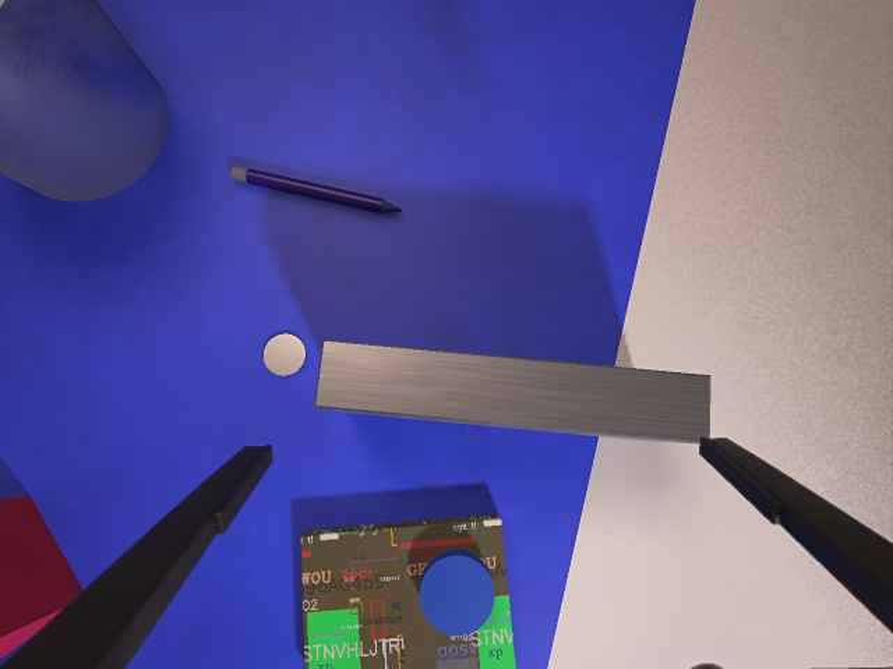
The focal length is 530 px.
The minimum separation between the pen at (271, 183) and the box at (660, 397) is 7.9 centimeters.
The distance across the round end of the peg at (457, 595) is 3.2 centimeters.
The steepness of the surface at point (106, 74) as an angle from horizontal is 89°.
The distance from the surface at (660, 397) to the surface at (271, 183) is 21.4 centimeters.
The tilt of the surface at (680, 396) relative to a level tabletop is 0°.
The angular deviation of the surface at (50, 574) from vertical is 0°.
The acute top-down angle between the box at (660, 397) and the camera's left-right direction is 5°.
